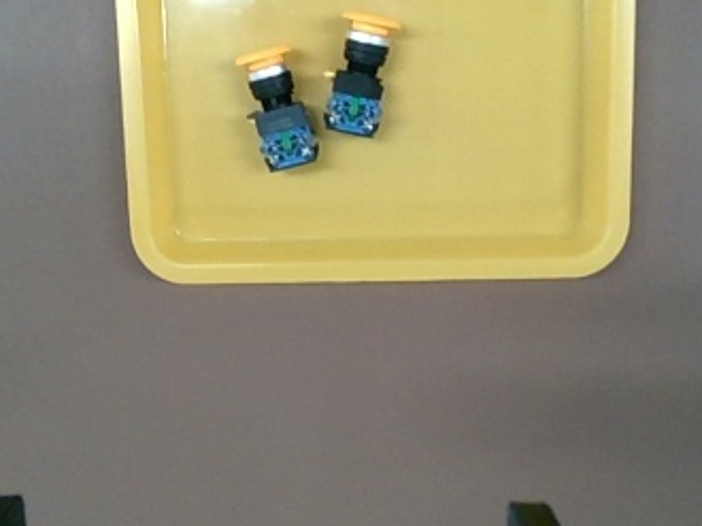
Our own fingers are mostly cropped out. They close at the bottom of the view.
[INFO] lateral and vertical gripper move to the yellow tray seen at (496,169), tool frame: right by 13.1 cm and up by 4.8 cm
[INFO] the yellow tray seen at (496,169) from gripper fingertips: 43.5 cm
